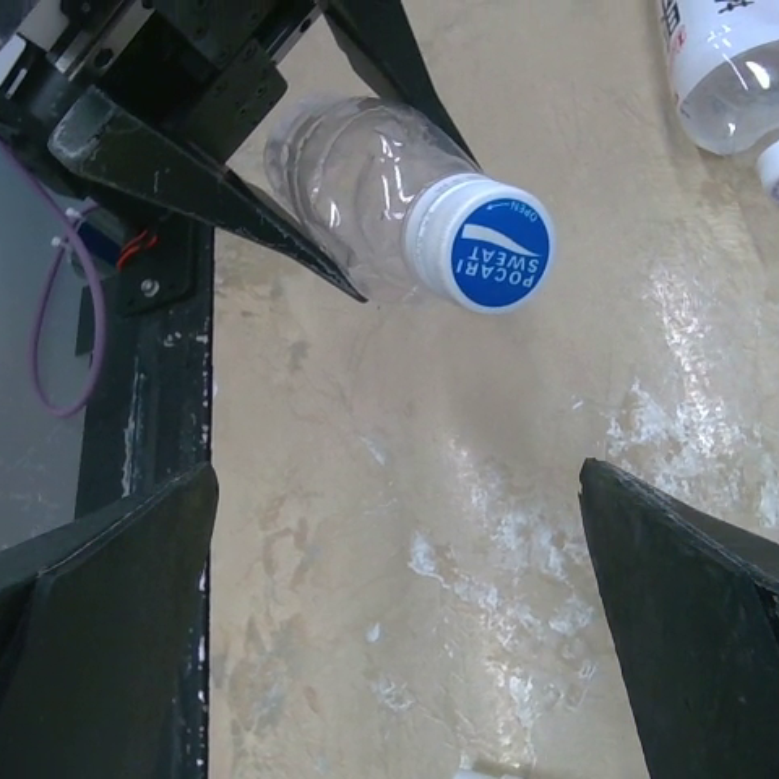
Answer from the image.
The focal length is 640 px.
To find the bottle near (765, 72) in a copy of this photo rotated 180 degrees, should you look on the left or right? left
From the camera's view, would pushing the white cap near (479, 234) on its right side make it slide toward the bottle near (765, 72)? no
